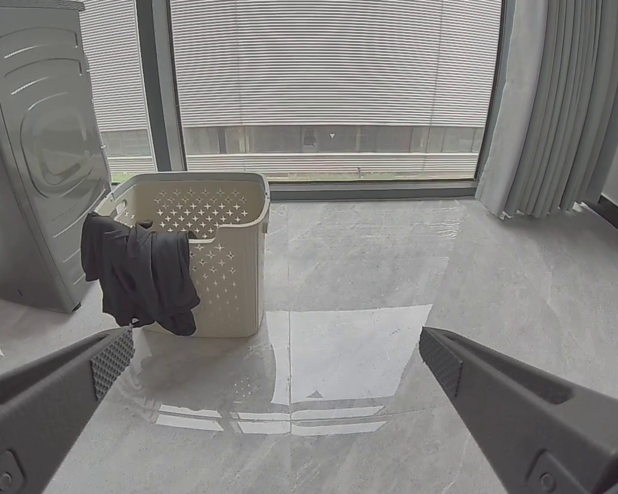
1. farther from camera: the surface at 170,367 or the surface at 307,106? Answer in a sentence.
Comparing how far the surface at 170,367 and the surface at 307,106 are from the camera, the farther is the surface at 307,106.
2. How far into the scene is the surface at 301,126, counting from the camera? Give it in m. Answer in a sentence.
The surface at 301,126 sits 1.267 m from the camera.
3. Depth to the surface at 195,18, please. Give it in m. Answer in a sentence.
The distance from the camera to the surface at 195,18 is 0.925 m.
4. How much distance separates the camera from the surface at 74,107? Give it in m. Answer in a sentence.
The surface at 74,107 has a depth from the camera of 0.643 m.
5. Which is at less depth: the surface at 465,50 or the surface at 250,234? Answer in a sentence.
Between the surface at 465,50 and the surface at 250,234, the one more in the foreground is the surface at 250,234.
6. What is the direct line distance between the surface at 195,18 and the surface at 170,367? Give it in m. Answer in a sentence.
The distance separating the surface at 195,18 and the surface at 170,367 is roughly 1.210 m.
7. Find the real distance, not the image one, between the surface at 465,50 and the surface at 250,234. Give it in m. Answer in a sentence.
The actual distance between the surface at 465,50 and the surface at 250,234 is close to 1.262 m.
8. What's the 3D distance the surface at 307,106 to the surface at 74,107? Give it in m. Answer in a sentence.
The surface at 307,106 and the surface at 74,107 sit about 0.898 m from each other.
